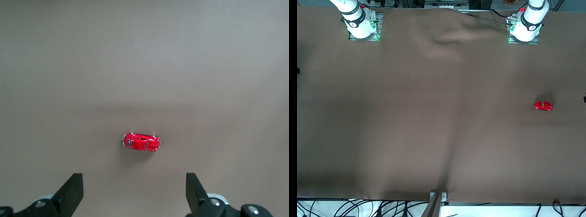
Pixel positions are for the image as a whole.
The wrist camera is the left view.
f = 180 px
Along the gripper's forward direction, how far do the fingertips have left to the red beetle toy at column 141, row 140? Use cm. Roughly 34.4 cm.
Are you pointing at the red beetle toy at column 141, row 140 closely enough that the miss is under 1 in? nope
